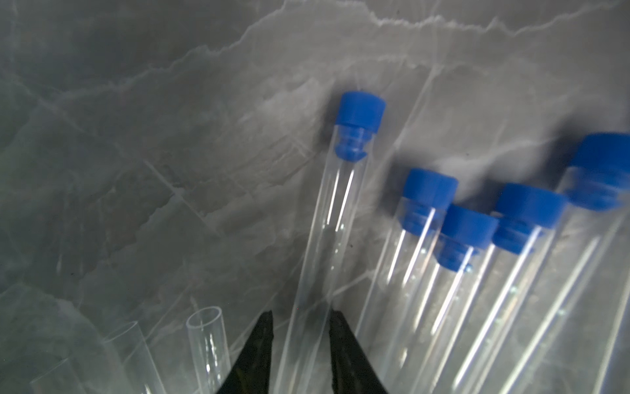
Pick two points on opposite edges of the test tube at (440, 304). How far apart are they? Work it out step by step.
Physical size: about 1.9 cm
Endpoints: (415, 293), (462, 314)
Size in pixels = sqrt((462 - 415)^2 + (314 - 293)^2) = 51 px
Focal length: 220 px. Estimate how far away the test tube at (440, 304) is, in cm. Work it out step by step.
Depth = focal length * physical size / size in pixels = 220 * 1.9 / 51 = 8.2 cm
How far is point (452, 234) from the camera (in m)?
0.075
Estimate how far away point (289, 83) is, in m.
0.087
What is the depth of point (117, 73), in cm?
10.0
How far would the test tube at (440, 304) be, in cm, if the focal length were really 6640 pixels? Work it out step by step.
Depth = focal length * physical size / size in pixels = 6640 * 1.9 / 51 = 247.4 cm
